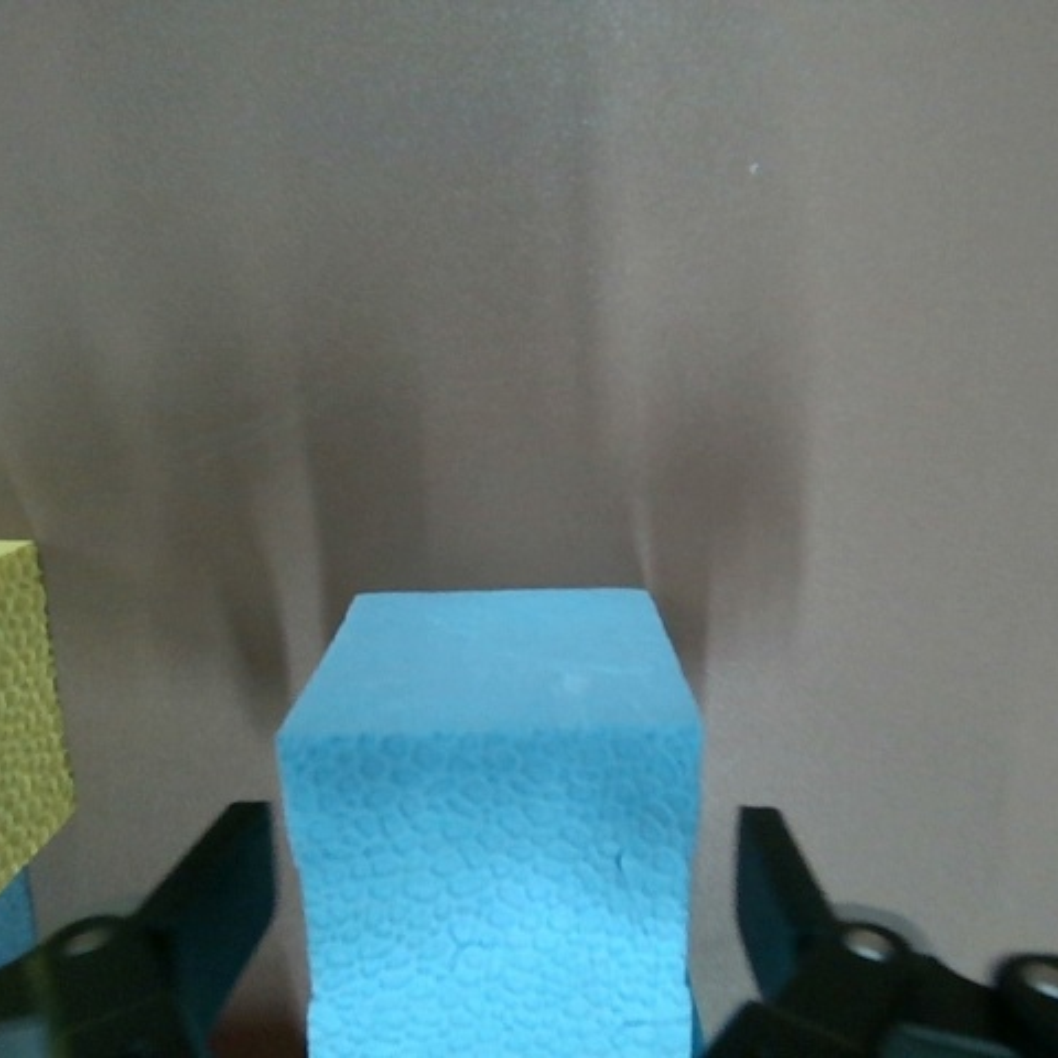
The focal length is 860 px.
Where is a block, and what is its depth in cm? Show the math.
Position in the image: (490, 750)
Edge pixels: (287, 823), (695, 823)
Span in pixels = 695 - 287 = 408 px
Real span ~ 5.5 cm
Distance = focal length * real span / span in pixels = 860 * 5.5 / 408 = 11.6 cm
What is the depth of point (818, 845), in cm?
19.1
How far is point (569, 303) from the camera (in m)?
0.160
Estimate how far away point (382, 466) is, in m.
0.166
